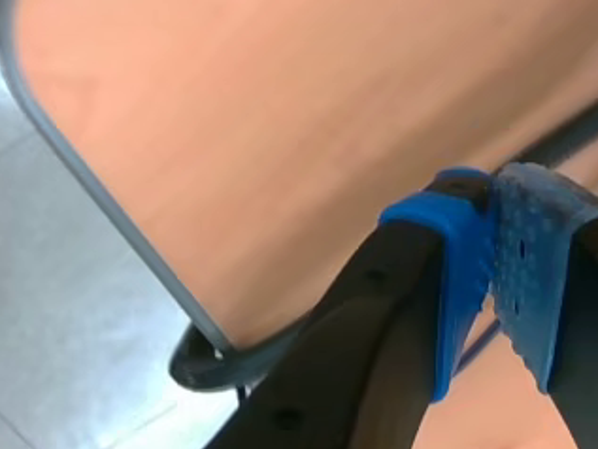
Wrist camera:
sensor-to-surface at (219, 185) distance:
304 mm
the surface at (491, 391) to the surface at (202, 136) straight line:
174 mm
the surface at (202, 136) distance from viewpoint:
297 mm
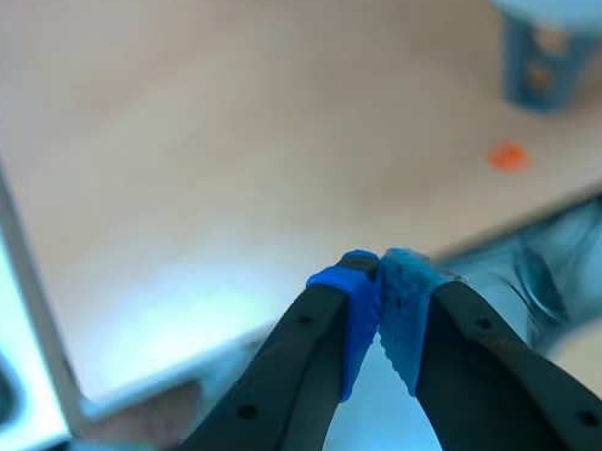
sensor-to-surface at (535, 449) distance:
65 mm
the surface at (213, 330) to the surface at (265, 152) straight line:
176 mm
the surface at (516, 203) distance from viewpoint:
359 mm
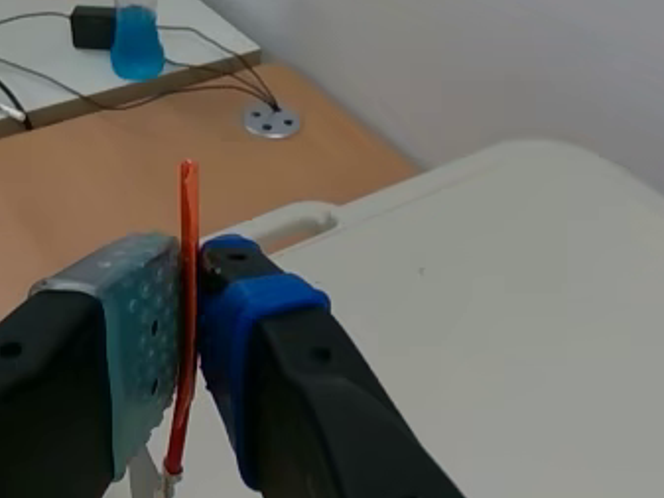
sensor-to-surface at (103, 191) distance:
819 mm
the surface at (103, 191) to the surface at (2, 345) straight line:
767 mm
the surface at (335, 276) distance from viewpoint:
463 mm
